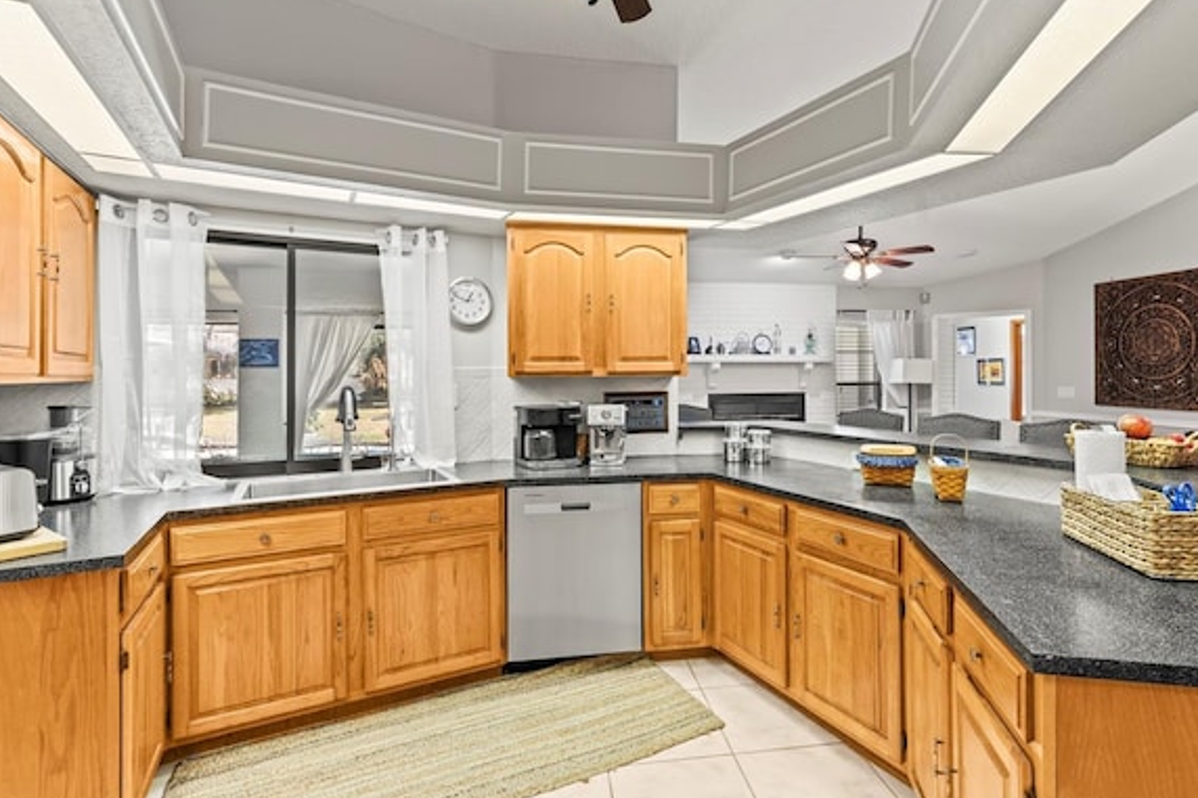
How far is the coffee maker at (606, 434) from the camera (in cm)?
330.7
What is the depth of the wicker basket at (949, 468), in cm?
232.2
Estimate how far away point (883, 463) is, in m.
2.58
